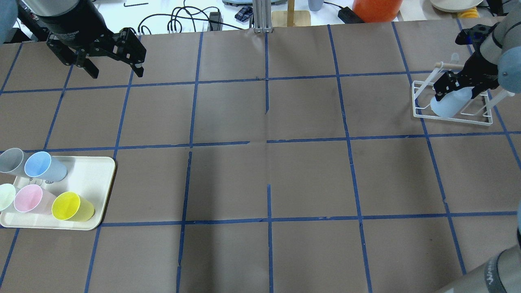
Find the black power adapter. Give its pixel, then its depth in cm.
(215, 23), 117.6 cm
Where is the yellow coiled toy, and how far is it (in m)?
(472, 13), 1.102 m
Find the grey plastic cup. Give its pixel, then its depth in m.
(12, 160), 0.852 m
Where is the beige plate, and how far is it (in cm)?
(445, 5), 114.3 cm
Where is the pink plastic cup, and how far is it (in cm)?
(30, 198), 80.3 cm
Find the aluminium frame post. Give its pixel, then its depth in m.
(262, 9), 0.973 m
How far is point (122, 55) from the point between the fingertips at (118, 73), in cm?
7.6
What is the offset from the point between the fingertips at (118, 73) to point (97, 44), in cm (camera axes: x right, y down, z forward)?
1.1, -2.4, -9.1
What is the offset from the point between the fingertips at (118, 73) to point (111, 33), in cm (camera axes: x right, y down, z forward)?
3.5, -4.3, -9.1
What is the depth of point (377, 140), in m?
0.87
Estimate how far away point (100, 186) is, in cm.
85.1
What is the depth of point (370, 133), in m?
0.87
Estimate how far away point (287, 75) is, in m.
0.98
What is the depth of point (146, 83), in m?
1.00
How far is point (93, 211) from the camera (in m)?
0.81
